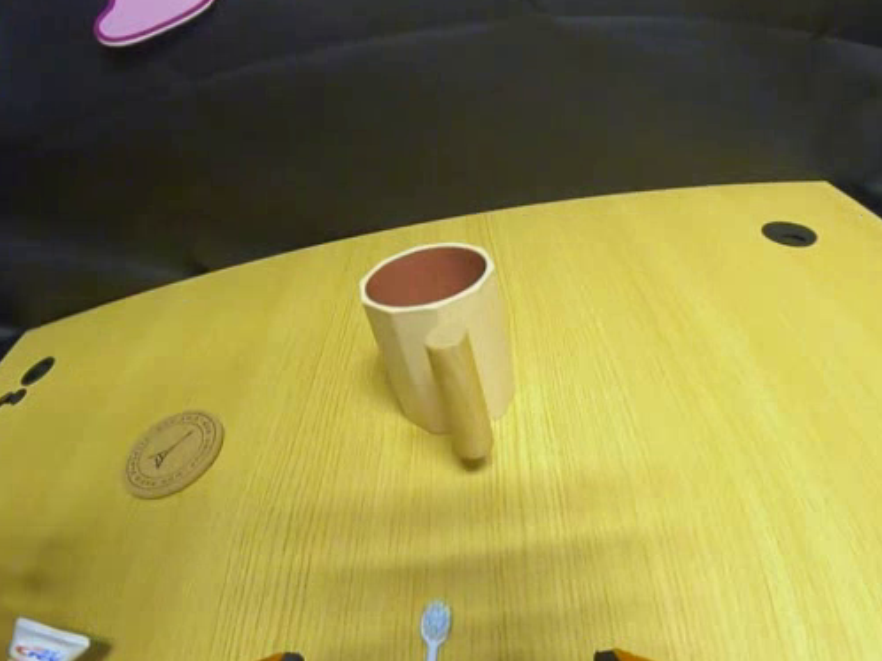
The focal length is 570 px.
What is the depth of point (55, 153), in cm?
43.7
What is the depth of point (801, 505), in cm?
25.7
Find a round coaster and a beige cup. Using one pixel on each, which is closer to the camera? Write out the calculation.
Round coaster: at (174, 449), depth ≈ 41.4 cm
Beige cup: at (433, 286), depth ≈ 35.8 cm
Comparison: 35.8 < 41.4
Closer: beige cup
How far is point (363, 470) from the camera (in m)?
0.354
